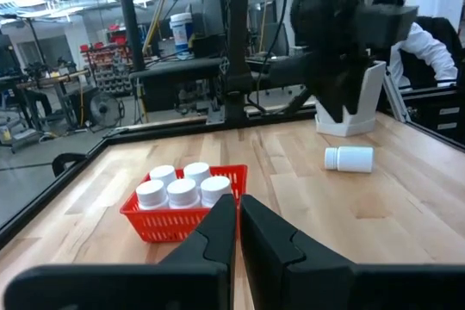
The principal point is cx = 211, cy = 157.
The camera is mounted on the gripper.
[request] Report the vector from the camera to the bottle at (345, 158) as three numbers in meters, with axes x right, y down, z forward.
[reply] [0.206, 0.002, 0.427]
